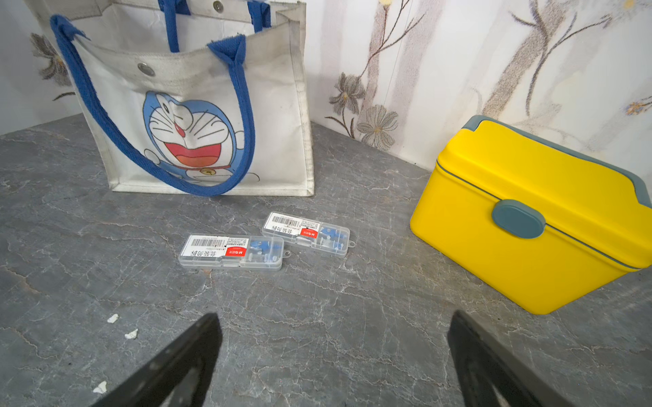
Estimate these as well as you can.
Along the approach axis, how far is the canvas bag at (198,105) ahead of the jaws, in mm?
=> 195 mm
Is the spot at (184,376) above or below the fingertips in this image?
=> below
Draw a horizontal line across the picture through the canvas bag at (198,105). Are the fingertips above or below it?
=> below
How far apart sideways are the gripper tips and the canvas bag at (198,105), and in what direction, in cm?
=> left 14.3 cm
